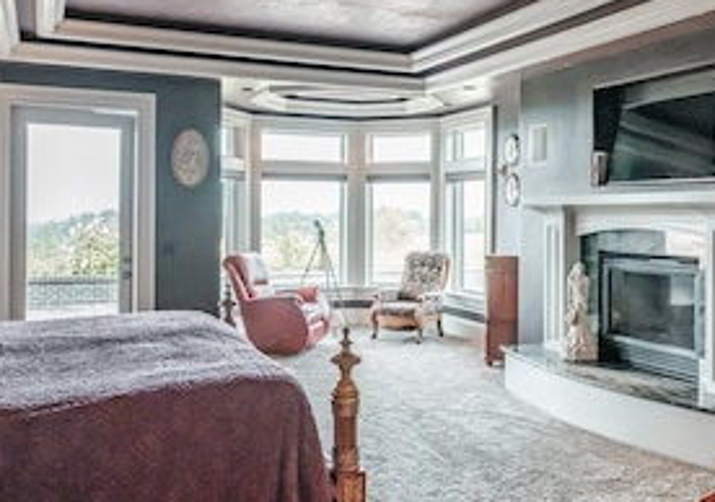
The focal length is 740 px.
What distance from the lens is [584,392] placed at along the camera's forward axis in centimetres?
490

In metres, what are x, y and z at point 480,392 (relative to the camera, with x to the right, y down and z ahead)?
(0.93, 1.04, 5.73)

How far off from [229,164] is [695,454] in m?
5.58

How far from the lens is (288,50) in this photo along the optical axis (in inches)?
237

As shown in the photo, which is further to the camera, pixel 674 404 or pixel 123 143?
pixel 123 143

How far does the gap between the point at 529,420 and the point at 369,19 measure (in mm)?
3063

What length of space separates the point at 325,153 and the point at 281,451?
6279mm

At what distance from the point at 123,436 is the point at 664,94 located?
4.11 metres

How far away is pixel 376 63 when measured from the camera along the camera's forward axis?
643 centimetres

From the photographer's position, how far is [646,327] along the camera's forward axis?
17.3 feet

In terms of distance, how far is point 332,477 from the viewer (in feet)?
9.68

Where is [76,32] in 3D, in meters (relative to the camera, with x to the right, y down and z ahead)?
(-2.09, -1.64, 5.36)

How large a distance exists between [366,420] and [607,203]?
225cm

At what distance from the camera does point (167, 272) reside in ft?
21.0

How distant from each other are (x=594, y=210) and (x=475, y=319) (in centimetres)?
280

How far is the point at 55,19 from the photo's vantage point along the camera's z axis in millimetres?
4831

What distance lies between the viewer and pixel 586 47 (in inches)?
198

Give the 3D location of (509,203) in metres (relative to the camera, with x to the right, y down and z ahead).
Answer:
(1.44, -0.48, 6.97)

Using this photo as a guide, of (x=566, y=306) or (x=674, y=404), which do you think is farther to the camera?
(x=566, y=306)

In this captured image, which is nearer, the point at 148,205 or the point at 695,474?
the point at 695,474

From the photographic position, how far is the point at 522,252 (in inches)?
259

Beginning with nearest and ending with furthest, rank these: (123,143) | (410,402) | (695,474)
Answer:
1. (695,474)
2. (410,402)
3. (123,143)

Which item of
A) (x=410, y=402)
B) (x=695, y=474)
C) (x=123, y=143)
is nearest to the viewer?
(x=695, y=474)
